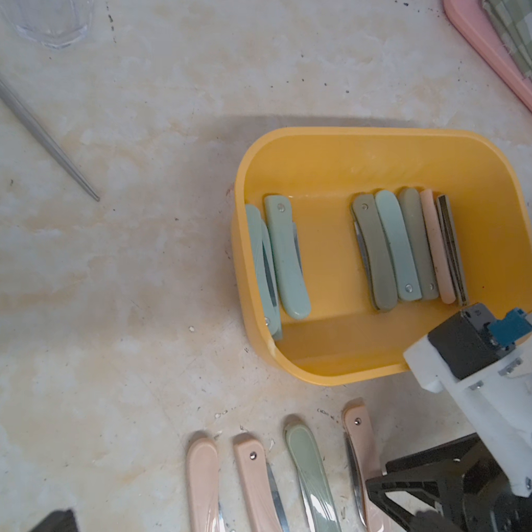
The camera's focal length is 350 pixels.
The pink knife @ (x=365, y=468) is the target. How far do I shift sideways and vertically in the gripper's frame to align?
The sideways and vertical offset from the gripper's axis to the pink knife @ (x=365, y=468) is 4.3 inches to the right and 5.5 inches down.
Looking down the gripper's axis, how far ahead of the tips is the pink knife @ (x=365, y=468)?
Still 5.3 inches.
